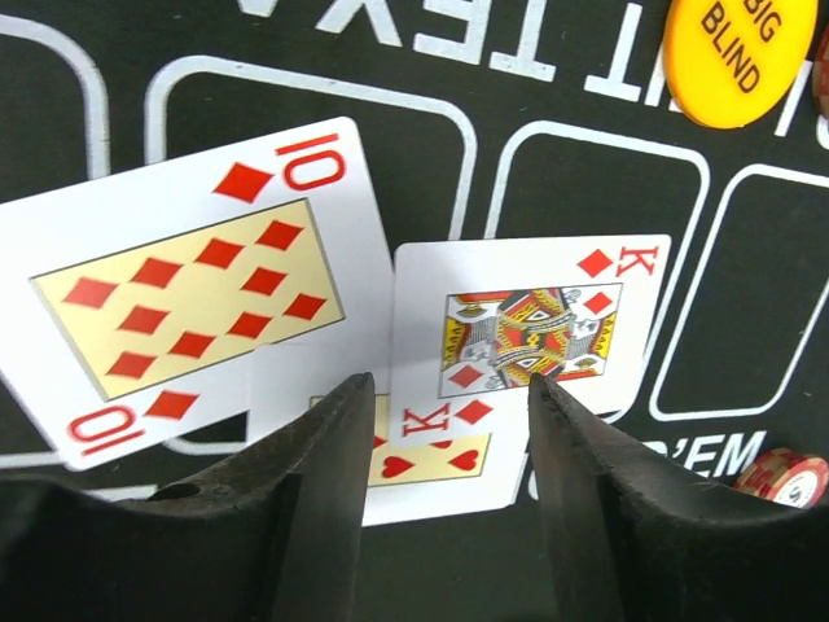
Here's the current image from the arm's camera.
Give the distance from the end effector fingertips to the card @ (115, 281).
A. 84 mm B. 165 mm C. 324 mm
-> A. 84 mm
